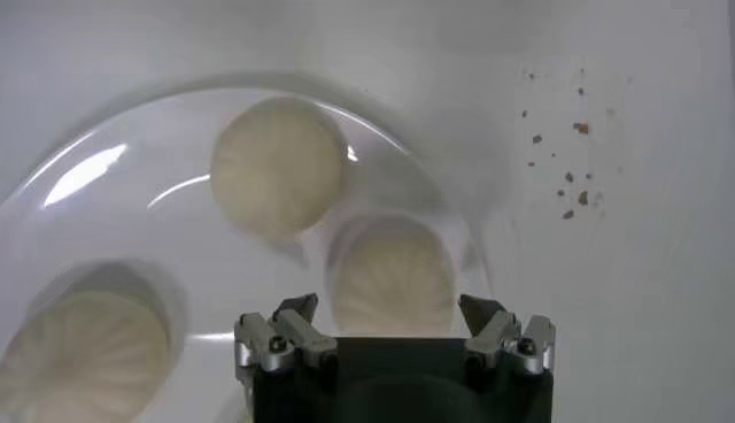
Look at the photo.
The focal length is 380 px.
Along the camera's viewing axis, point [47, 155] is twenty-four centimetres out.
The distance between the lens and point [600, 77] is thirty centimetres.
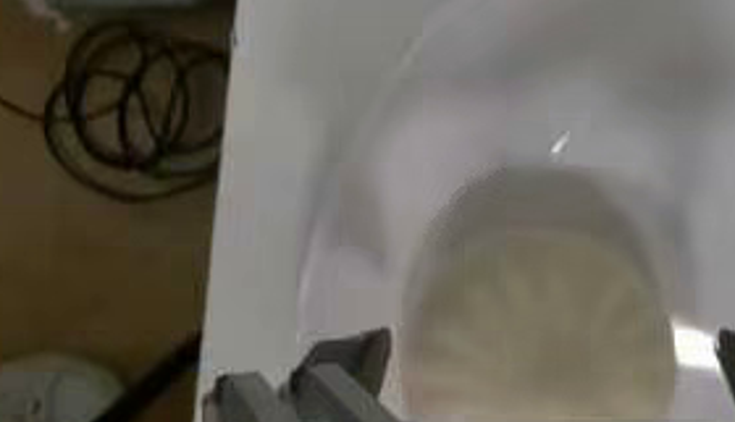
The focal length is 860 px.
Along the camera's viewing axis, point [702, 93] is twenty-four centimetres out.
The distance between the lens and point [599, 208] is twenty-five centimetres.
